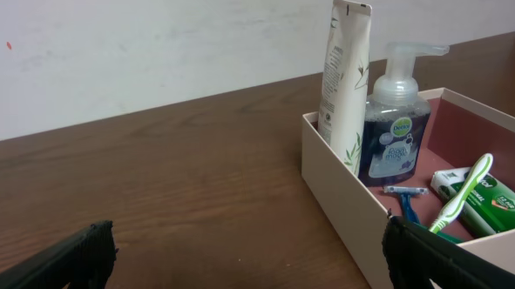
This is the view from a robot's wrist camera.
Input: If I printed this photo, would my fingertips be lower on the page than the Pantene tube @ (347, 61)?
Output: yes
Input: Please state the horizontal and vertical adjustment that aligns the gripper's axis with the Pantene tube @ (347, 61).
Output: right 8.9 centimetres, then up 2.1 centimetres
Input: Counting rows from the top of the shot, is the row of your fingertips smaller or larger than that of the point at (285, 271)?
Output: smaller
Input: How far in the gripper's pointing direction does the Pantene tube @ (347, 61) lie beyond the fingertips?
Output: approx. 17.4 centimetres
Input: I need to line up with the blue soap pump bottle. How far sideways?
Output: right 15.7 centimetres
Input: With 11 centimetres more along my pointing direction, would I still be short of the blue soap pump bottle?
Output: yes
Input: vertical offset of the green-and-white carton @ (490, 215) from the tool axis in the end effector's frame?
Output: down 10.9 centimetres
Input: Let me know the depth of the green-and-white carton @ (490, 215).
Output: approx. 25.7 centimetres
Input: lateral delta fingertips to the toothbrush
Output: right 19.8 centimetres
